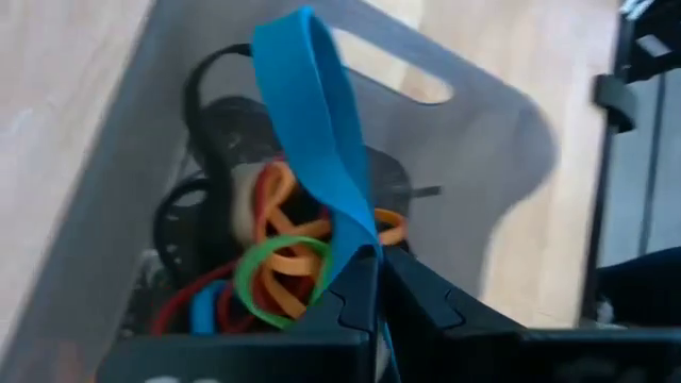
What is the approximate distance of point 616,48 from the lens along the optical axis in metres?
0.301

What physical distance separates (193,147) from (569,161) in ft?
0.861

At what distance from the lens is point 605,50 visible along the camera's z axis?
0.294 metres

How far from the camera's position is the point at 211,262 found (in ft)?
0.457

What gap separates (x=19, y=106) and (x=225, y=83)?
0.254 feet

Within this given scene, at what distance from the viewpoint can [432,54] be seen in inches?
4.50

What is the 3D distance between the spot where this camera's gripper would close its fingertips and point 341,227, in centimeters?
1.6

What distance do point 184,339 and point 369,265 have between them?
5.8 centimetres

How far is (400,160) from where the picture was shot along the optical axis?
187 mm

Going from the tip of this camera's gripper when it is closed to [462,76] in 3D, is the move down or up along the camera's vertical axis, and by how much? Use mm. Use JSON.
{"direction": "up", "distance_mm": 61}

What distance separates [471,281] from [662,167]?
239.3 centimetres

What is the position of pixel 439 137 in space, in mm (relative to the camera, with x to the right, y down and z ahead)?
(44, -26, 157)

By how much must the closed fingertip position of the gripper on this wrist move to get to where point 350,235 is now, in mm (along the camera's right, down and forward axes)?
(-8, -5, 6)

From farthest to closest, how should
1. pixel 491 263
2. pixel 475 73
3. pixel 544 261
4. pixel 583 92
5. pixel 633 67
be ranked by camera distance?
pixel 633 67 → pixel 583 92 → pixel 544 261 → pixel 491 263 → pixel 475 73

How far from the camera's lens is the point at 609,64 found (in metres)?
0.294

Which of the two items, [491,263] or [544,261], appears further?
[544,261]

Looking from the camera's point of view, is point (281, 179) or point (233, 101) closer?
point (281, 179)

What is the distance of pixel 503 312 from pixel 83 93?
0.254m

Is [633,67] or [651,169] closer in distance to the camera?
[633,67]

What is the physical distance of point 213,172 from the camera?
0.146m

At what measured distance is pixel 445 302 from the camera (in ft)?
0.221

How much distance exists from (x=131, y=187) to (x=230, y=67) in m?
0.070

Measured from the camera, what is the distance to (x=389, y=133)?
0.558ft

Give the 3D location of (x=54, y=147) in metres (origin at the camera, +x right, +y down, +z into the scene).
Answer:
(-0.114, -0.019, 0.135)

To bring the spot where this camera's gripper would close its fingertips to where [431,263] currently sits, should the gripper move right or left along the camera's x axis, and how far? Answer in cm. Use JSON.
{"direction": "right", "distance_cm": 3.3}

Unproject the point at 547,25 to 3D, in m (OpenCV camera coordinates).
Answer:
(0.159, -0.132, 0.265)

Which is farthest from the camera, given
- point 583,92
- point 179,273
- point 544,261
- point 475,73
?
point 583,92
